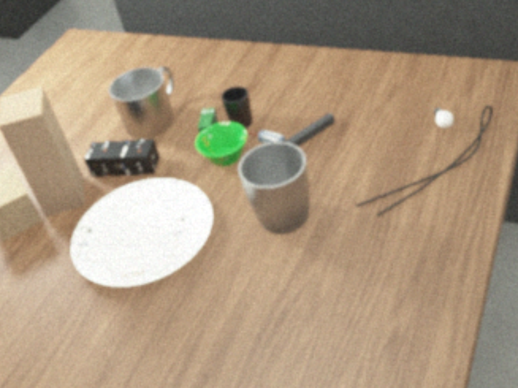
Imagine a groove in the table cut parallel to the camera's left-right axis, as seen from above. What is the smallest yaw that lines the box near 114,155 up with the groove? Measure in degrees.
8°
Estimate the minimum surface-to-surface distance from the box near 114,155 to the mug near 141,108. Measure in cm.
4.7 cm
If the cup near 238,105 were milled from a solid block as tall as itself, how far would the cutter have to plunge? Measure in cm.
5.5 cm
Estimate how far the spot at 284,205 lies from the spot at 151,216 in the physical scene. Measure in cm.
23.4 cm
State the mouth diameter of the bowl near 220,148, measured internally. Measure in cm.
7.5 cm
